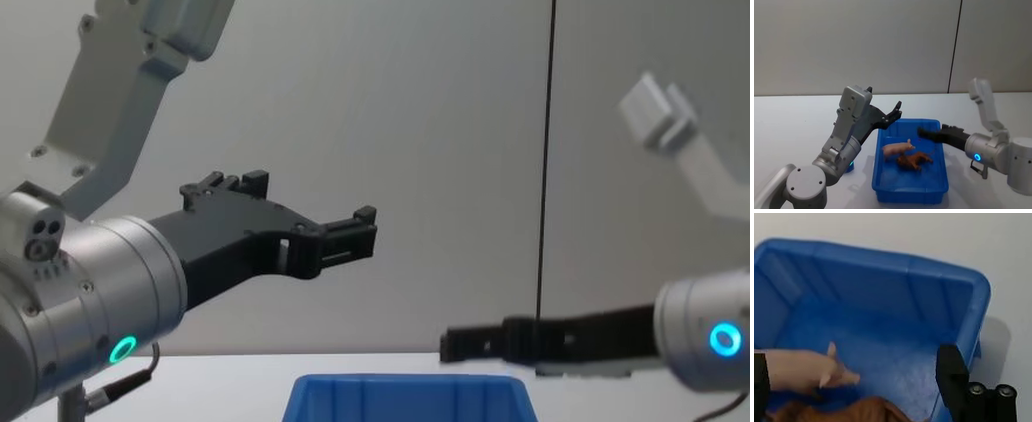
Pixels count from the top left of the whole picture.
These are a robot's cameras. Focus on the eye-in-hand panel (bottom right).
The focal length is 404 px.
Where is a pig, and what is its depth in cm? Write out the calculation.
Position in the image: (792, 370)
Edges: (790, 350), (793, 391)
Size in the image = √((793 - 790)² + (391 - 350)²) = 41 px
Real size ≈ 2.8 cm
Distance from the camera = focal length · real size / size in the image = 404 · 2.8 / 41 = 27.6 cm
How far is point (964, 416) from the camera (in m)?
0.141
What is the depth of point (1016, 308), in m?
0.296
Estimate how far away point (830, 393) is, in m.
0.300
